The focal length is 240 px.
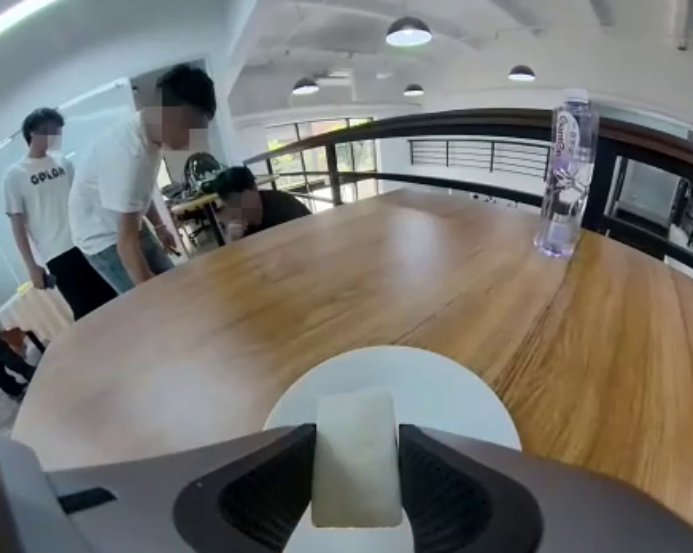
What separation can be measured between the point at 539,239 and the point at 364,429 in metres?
0.372

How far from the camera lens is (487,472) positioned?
45 mm

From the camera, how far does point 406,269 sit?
29.3cm

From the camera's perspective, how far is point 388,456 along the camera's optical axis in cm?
8.0

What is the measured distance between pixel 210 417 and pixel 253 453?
124 millimetres

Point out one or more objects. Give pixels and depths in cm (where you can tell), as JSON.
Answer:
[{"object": "wooden table", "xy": [612, 359]}, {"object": "round white plate", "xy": [409, 388], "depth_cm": 14.1}, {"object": "clear plastic bottle", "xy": [563, 175]}]

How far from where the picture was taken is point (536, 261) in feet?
0.887

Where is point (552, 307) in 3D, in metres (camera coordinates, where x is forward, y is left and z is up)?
(0.193, -0.206, -0.024)

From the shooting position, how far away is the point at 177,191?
3838 millimetres

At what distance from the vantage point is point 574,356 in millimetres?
140

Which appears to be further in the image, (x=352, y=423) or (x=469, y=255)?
(x=469, y=255)

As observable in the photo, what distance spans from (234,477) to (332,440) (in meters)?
0.050

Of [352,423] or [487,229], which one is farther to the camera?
[487,229]

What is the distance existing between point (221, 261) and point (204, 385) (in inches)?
11.52

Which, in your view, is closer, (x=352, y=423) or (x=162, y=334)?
(x=352, y=423)

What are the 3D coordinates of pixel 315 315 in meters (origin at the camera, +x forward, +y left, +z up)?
(0.239, 0.032, -0.039)

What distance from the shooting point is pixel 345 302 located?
9.83 inches

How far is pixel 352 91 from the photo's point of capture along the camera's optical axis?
4963 millimetres
